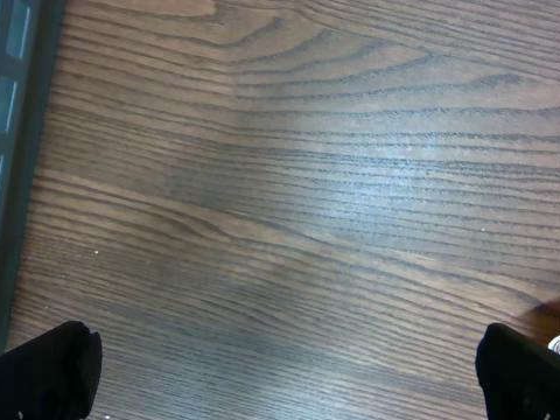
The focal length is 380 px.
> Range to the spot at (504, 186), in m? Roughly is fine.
Close to 0.23 meters.
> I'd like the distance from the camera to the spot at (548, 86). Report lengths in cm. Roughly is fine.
That's 23 centimeters.
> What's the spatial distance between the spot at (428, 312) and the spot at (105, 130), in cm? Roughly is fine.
Estimated: 23 centimeters.
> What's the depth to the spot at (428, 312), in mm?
Close to 232 millimeters.
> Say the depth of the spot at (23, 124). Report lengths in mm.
It's about 201 millimeters away.
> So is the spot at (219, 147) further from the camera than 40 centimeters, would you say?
no
